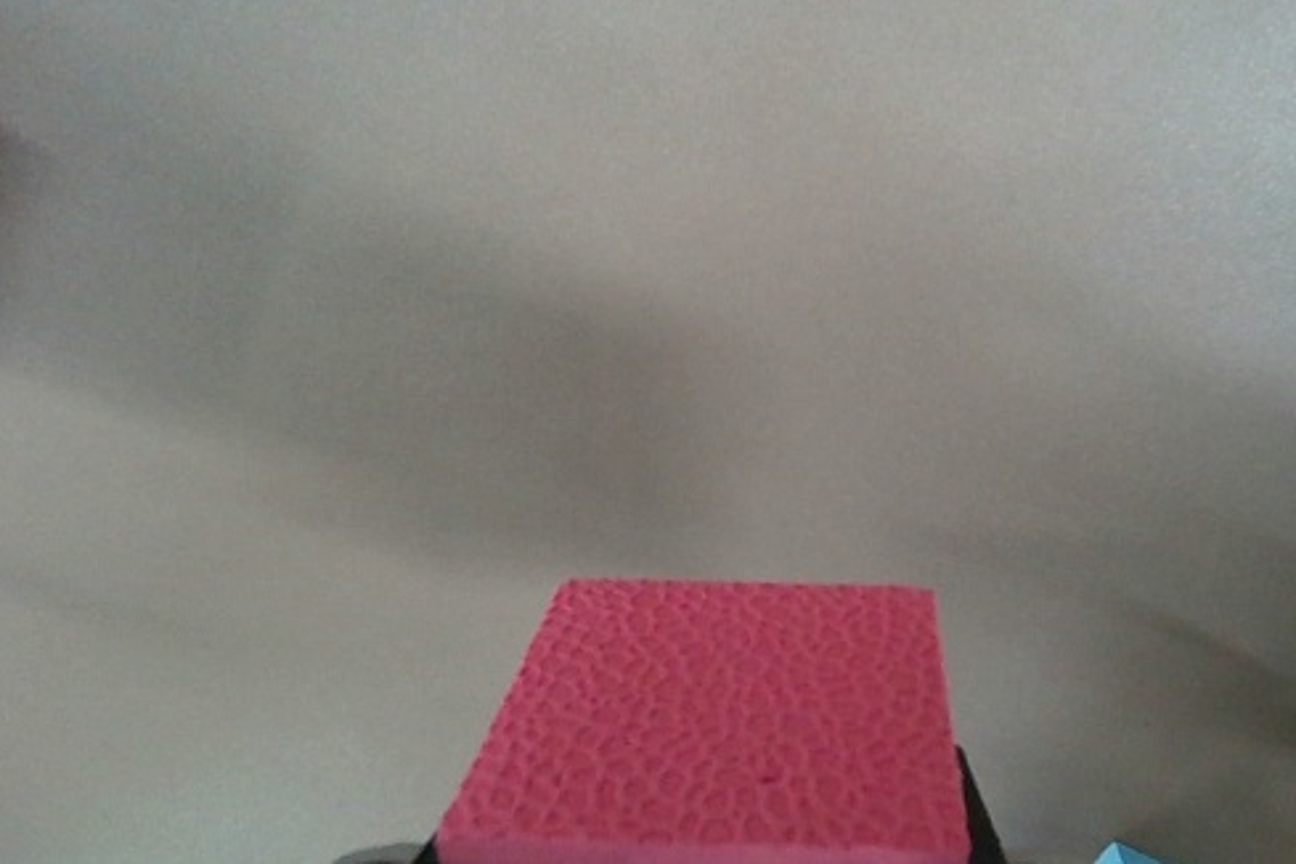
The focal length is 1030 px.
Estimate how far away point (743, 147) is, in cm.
23.3
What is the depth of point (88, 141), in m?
0.24
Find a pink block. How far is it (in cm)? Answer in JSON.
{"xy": [708, 841], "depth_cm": 11.1}
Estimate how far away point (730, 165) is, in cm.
23.4
